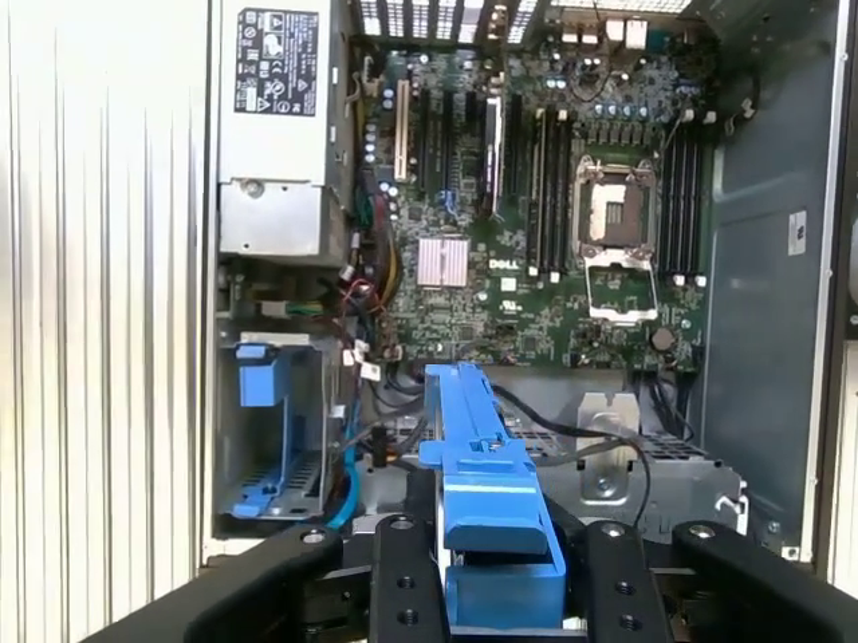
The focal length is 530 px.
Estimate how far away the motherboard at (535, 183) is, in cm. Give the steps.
Actual size ≈ 29.2 cm
Opposite edges: (529, 365), (540, 47)
Size in the image = √((540 - 529)² + (365 - 47)²) = 318 px
Distance = focal length × actual size / size in the image = 530 × 29.2 / 318 = 48.7 cm
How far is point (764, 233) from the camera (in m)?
0.419
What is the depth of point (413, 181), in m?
0.486
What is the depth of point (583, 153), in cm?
48.9
